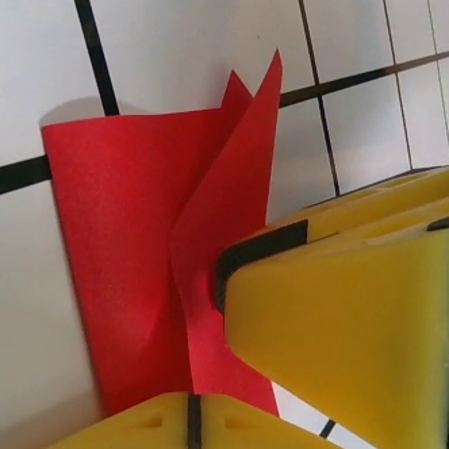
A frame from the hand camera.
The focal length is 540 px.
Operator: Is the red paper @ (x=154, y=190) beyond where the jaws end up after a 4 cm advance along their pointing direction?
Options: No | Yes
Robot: No
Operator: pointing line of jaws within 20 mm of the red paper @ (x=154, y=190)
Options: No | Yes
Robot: No
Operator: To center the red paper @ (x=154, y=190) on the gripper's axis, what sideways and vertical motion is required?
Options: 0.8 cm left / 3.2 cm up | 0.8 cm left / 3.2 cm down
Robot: 0.8 cm left / 3.2 cm up
